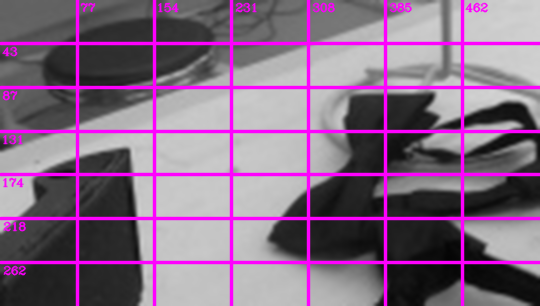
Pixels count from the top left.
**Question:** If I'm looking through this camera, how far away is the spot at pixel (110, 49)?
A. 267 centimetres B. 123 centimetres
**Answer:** B. 123 centimetres

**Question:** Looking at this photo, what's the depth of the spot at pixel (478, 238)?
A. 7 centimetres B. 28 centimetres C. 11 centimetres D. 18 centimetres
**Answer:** B. 28 centimetres

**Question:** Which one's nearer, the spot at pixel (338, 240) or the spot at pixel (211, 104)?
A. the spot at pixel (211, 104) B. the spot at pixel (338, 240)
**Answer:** B. the spot at pixel (338, 240)

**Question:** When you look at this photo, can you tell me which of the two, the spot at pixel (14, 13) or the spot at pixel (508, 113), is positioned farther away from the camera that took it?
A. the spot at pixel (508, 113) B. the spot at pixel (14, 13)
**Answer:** B. the spot at pixel (14, 13)

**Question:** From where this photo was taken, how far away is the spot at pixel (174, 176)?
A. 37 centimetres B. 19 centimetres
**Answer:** A. 37 centimetres

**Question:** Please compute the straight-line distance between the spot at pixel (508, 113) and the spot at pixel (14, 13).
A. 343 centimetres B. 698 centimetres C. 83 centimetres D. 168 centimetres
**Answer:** D. 168 centimetres

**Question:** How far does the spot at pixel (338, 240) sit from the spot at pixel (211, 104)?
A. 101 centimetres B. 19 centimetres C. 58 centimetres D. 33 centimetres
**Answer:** B. 19 centimetres

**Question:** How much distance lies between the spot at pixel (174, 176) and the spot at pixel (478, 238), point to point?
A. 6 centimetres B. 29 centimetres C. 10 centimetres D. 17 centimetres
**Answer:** D. 17 centimetres

